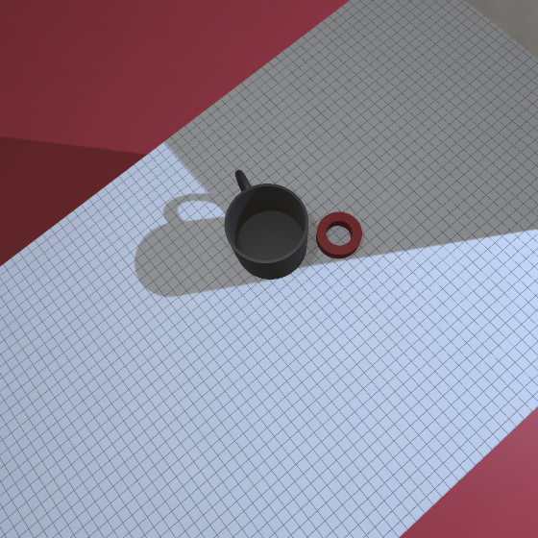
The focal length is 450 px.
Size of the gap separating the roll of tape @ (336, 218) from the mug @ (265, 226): 1.2cm
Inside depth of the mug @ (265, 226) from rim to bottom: 7.3cm
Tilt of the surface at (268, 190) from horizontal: 89°
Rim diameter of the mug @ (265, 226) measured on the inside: 8.7cm
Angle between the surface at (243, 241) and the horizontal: 0°
